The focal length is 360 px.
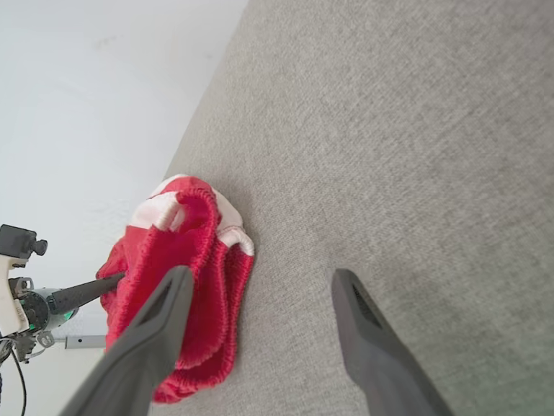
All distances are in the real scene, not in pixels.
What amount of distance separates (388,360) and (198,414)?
210 millimetres

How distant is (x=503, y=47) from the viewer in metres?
0.099

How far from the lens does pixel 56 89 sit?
0.564 metres

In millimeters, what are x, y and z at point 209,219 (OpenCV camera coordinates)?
(-35, 6, 178)

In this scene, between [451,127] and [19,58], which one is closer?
[451,127]

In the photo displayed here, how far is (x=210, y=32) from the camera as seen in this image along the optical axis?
54.8cm

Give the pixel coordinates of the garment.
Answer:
[195, 257]

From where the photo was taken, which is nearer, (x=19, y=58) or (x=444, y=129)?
(x=444, y=129)

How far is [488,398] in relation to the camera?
88 mm

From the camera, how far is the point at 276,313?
6.64 inches

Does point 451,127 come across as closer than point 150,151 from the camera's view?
Yes

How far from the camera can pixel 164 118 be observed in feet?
2.153

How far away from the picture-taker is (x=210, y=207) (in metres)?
0.177

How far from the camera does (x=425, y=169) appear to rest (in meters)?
0.112

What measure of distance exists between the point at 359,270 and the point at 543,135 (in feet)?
0.219

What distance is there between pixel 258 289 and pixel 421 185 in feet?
0.340

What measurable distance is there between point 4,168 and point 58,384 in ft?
2.230

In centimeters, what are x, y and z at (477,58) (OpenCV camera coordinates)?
(5.7, -4.2, 10.4)
